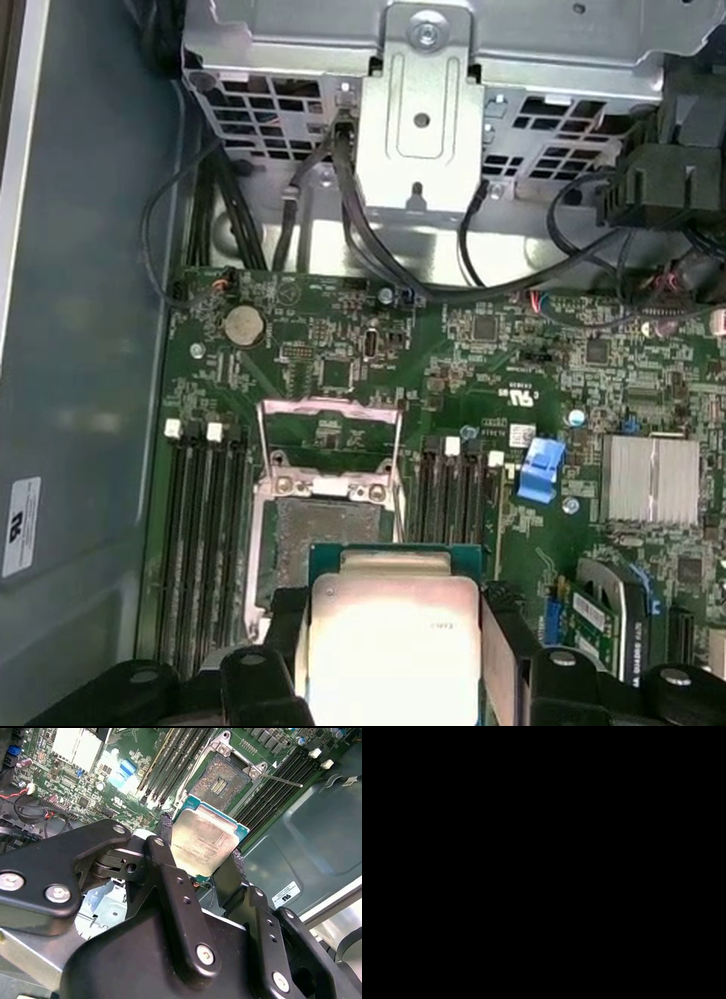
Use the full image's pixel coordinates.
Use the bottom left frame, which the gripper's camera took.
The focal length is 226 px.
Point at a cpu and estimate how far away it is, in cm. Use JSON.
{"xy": [206, 837], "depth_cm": 14.0}
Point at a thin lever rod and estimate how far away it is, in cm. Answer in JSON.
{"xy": [283, 781], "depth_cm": 25.6}
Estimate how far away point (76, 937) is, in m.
0.064
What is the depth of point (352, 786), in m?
0.220
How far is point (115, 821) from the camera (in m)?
0.108
